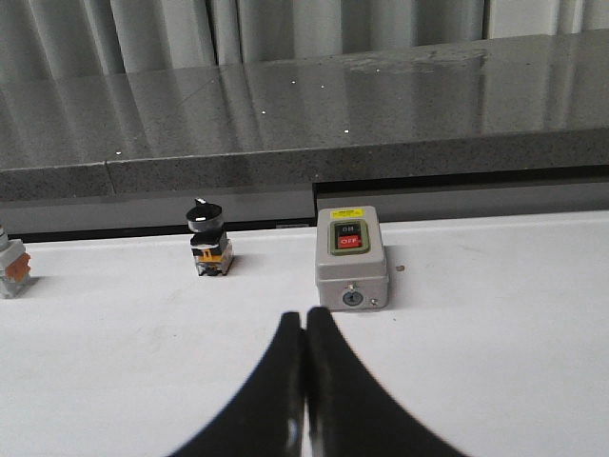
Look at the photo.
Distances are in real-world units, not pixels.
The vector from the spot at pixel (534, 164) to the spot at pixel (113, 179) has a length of 441 millimetres.
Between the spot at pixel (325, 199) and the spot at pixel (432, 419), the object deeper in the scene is the spot at pixel (325, 199).
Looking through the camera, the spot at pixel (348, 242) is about 391 millimetres away.
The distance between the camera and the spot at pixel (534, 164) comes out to 463 millimetres.
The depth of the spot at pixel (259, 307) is 412 millimetres.
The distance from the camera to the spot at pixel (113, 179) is 517 millimetres.
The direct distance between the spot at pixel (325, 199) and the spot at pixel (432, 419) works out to 273 millimetres.
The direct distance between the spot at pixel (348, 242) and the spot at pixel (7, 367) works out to 292 millimetres.
